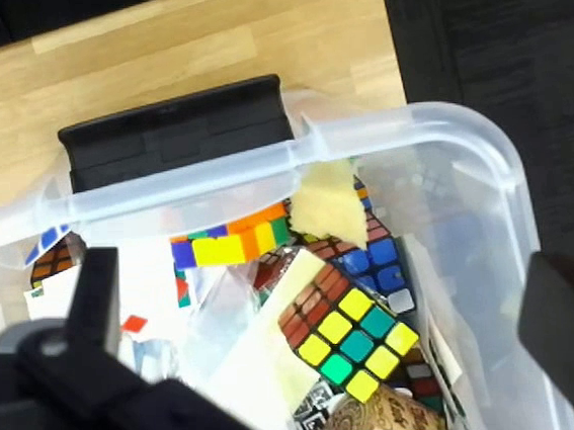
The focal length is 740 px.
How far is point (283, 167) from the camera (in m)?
0.316
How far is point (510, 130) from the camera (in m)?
1.346
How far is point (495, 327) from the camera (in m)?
0.393
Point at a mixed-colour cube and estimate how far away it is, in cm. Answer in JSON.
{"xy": [347, 337], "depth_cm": 44.2}
